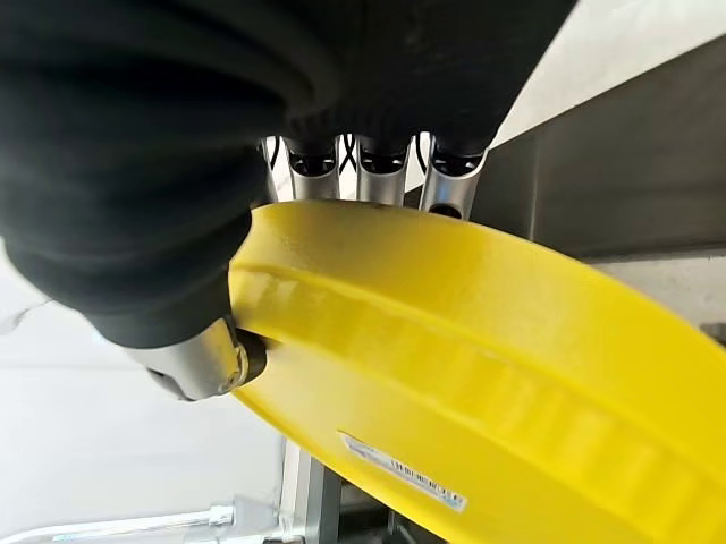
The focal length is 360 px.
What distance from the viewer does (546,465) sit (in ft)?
0.210

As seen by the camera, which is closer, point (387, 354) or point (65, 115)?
point (65, 115)

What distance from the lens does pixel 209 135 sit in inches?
2.02

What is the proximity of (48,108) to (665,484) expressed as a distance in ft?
0.351

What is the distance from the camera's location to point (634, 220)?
5.73 inches

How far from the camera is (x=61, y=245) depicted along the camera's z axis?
55 mm

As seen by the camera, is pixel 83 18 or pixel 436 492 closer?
pixel 83 18

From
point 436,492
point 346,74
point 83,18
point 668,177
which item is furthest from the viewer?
point 436,492

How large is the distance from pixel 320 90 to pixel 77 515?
54.4 cm

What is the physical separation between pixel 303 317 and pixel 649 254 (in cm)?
16.6

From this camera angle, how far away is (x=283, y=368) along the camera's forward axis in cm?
12.6

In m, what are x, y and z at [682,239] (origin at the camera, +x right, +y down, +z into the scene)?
(0.128, -0.019, 0.136)

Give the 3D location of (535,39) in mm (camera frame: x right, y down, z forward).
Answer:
(32, -42, 60)

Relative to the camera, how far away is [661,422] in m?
0.064

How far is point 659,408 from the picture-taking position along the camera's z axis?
6.4 cm

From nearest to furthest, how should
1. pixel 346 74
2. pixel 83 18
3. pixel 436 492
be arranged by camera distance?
pixel 83 18, pixel 346 74, pixel 436 492

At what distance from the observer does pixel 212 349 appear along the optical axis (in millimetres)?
87

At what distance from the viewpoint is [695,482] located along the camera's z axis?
0.062 metres

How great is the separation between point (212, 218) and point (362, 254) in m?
0.035

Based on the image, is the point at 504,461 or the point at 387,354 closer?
the point at 387,354

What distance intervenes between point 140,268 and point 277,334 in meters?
0.035

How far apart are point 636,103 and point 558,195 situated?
4.8 centimetres

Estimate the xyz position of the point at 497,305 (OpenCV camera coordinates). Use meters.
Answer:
(0.031, 0.003, 0.073)
